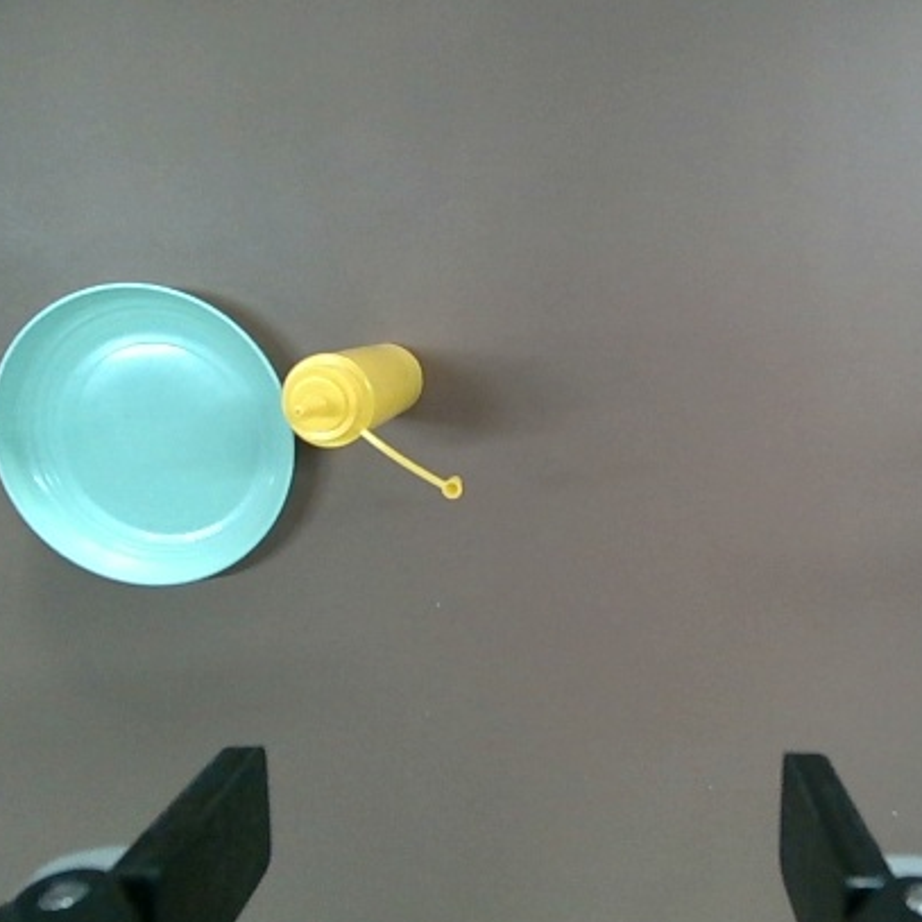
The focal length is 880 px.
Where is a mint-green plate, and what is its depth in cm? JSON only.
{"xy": [139, 427], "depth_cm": 58.3}
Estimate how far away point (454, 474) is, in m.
0.592
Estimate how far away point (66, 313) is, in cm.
55.6
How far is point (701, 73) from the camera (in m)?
0.545
